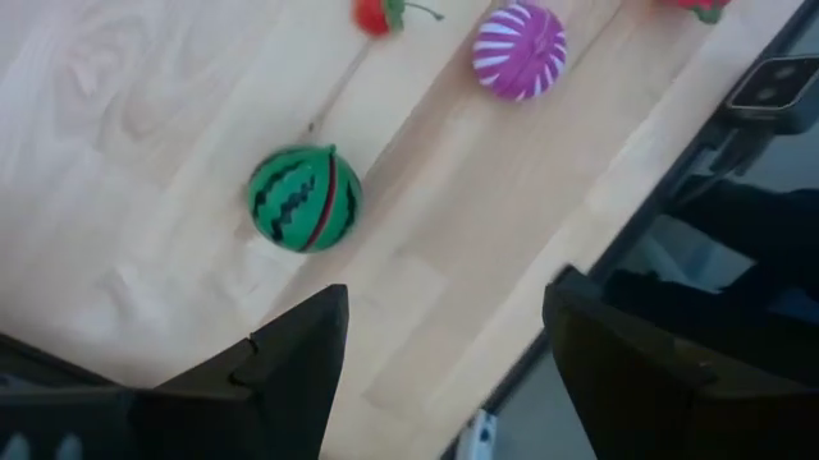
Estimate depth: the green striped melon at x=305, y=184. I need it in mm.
around 213 millimetres
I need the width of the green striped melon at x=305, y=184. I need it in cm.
around 5.9 centimetres
